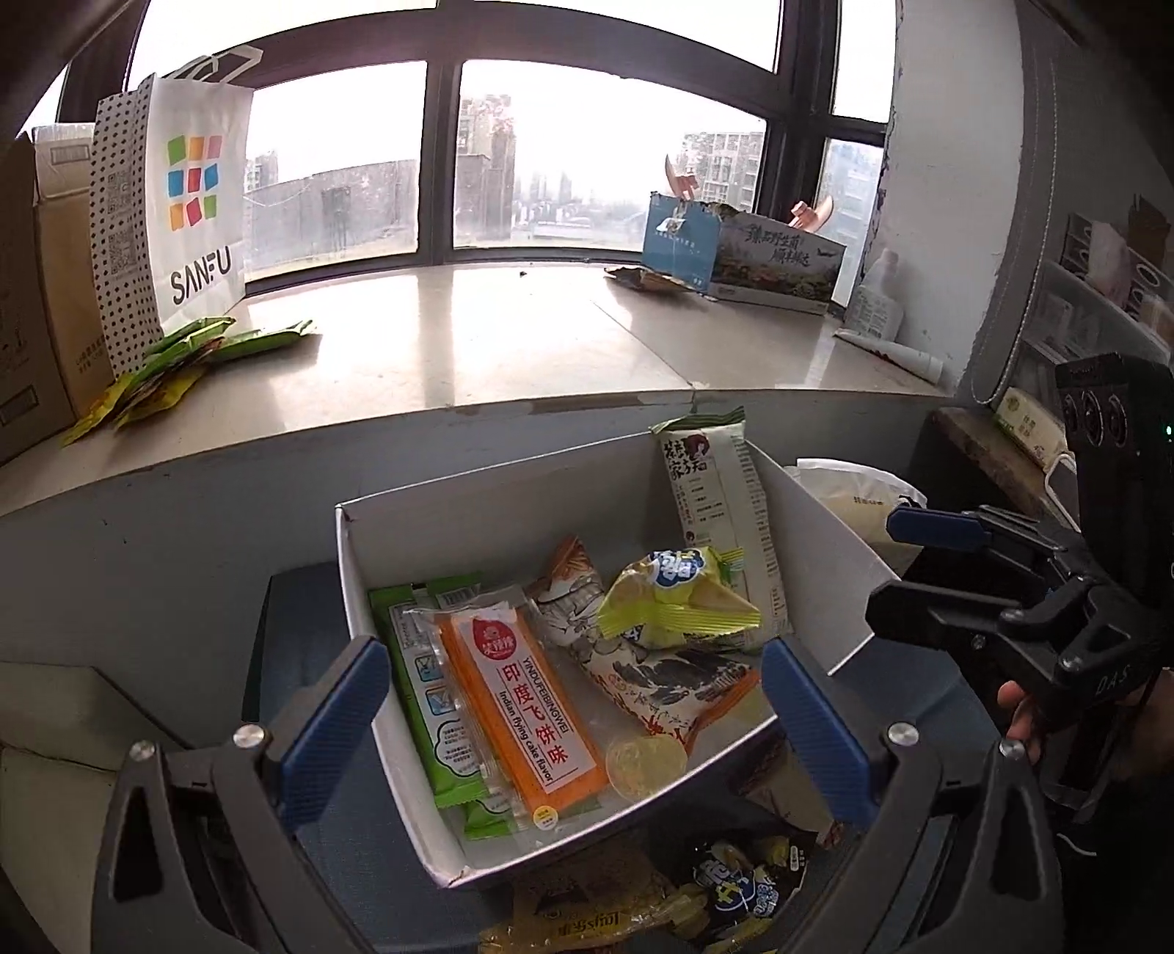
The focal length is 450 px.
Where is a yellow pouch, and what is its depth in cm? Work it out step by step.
Location: (670, 594)
Edges: (599, 610), (728, 588)
Span in pixels = sqrt((728 - 599)^2 + (610 - 588)^2) = 131 px
Actual span: about 7.4 cm
Distance from the camera = focal length * actual span / span in pixels = 450 * 7.4 / 131 = 25.4 cm
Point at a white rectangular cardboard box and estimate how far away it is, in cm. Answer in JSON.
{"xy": [499, 521], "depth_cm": 29.6}
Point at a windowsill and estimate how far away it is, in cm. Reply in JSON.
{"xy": [450, 336], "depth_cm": 40.9}
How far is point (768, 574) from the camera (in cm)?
29.0
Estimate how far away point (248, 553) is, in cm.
30.7
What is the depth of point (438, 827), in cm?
16.6
